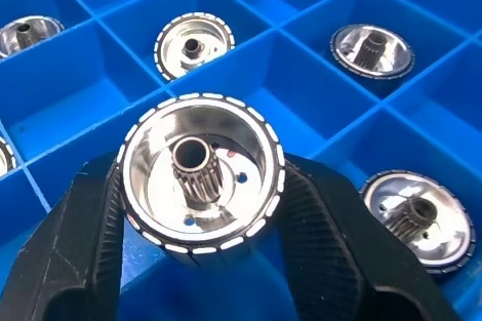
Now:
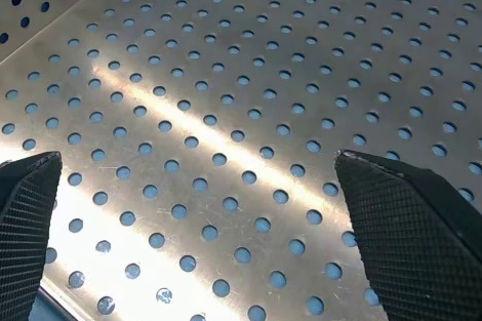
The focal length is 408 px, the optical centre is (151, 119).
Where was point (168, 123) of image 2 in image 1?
out of view
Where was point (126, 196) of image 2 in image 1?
out of view
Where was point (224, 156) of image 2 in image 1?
out of view
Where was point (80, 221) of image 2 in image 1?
out of view
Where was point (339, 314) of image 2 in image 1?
out of view
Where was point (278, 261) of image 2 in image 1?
out of view
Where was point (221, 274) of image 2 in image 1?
out of view
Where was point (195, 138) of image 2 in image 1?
out of view
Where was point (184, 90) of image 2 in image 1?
out of view
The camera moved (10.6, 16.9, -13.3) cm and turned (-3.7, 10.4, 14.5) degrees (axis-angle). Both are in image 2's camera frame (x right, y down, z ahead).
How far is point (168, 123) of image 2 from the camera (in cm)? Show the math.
In image 1: out of view, so can't triangulate
Depth ≈ 21.3 cm
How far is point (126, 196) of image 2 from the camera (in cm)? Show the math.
In image 1: out of view, so can't triangulate
Depth ≈ 19.0 cm
